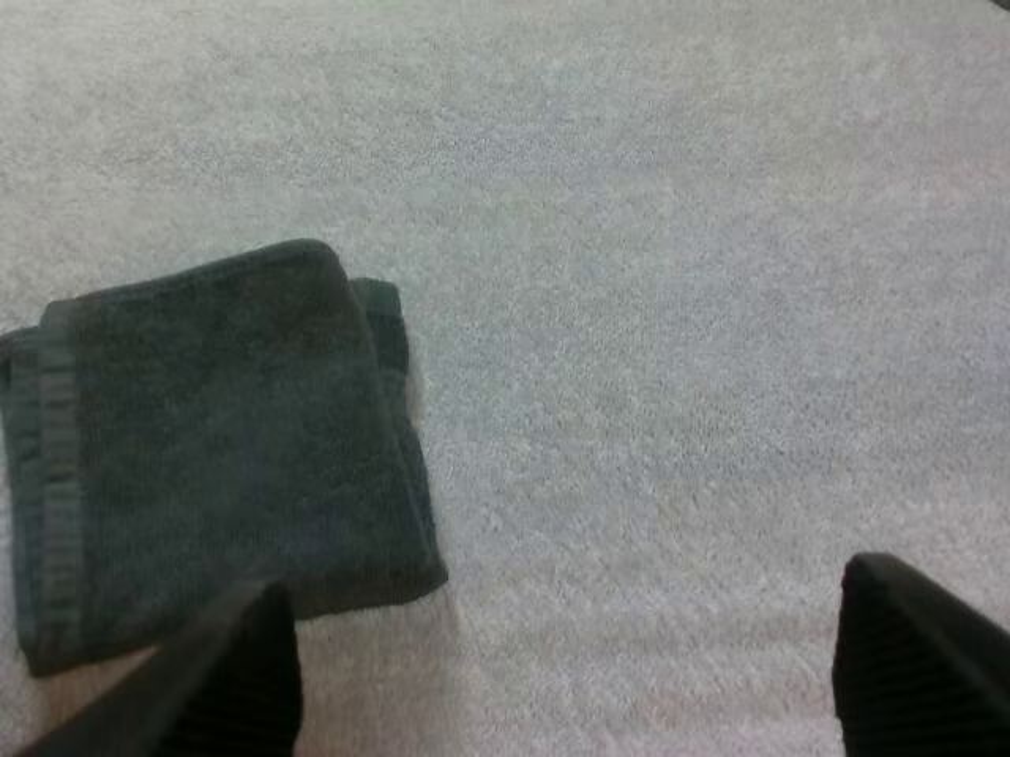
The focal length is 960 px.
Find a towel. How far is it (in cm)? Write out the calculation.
Pixel: (209, 432)
Endpoints: (11, 490), (404, 410)
Span in the image = sqrt((404 - 11)^2 + (490 - 410)^2) = 401 px
Real span ≈ 15.3 cm
Depth = focal length * real span / span in the image = 960 * 15.3 / 401 = 36.6 cm
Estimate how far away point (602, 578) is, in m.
0.403
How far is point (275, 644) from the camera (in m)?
0.098
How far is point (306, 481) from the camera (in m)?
0.374
